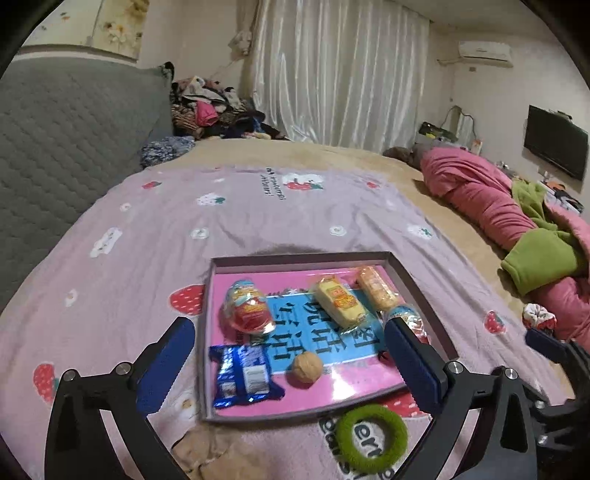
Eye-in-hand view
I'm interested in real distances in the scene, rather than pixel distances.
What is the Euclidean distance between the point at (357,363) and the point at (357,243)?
23.9 cm

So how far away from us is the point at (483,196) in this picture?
57.1 cm

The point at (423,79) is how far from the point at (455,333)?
332.7 cm

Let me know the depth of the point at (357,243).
42.2 cm

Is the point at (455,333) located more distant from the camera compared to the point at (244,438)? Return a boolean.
true

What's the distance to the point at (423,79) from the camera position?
197.2 cm

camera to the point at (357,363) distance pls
24.0 cm

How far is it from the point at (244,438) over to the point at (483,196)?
91.5 cm

